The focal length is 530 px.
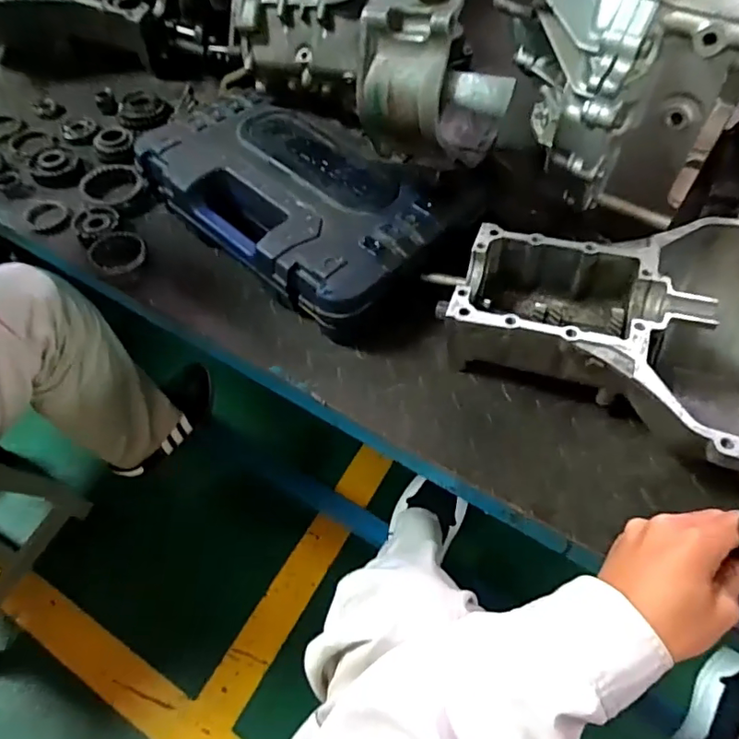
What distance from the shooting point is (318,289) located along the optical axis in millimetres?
538

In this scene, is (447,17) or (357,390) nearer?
(447,17)

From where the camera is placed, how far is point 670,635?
1.095 feet

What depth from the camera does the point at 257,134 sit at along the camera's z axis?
26.02 inches

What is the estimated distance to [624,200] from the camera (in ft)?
2.054

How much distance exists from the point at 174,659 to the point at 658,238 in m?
1.022

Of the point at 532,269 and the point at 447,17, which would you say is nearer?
the point at 447,17

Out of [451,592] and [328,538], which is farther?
[328,538]

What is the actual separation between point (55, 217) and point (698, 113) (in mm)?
742

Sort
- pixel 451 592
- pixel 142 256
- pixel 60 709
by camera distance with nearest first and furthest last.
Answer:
pixel 451 592
pixel 142 256
pixel 60 709

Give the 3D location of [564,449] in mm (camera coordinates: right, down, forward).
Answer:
(193, 79, 529)

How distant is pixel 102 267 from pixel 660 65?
61.4 centimetres

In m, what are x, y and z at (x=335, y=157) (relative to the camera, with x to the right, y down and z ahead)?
(-0.041, -0.257, 0.645)

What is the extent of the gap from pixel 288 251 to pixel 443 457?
266 mm

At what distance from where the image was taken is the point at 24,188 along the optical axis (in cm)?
69.8

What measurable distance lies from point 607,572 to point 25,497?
113.3 cm

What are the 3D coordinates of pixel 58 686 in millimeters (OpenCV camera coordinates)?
(-600, 613, 1031)

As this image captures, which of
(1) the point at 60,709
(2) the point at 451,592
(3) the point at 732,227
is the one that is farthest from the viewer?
(1) the point at 60,709

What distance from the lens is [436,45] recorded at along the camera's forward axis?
46.1 centimetres

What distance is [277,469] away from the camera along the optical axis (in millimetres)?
1103

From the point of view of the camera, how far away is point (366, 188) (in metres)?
0.616

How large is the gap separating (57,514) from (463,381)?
2.869ft

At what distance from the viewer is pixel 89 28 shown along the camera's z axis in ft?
2.649
